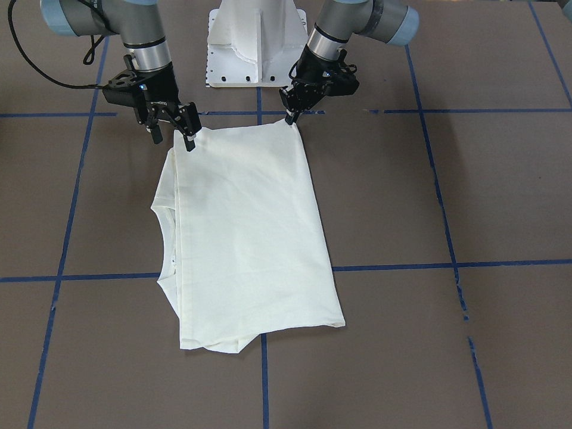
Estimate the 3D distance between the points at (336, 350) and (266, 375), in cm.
13.7
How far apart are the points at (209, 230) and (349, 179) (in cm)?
33.2
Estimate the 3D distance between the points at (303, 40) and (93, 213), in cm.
66.7
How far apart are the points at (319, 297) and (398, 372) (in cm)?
19.9
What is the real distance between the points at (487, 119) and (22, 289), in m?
1.10
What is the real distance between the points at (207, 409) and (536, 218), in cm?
79.4
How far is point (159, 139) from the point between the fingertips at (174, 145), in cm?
3.9
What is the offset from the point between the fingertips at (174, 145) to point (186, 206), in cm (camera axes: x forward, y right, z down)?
-0.2, 2.6, 13.0
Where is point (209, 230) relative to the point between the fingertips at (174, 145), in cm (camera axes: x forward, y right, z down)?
-2.3, 7.8, 18.1
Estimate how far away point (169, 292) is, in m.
0.80
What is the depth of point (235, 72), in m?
1.02
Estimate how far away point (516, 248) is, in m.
0.88
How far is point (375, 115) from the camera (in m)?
1.01
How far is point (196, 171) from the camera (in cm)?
91.7
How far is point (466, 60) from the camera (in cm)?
110.8
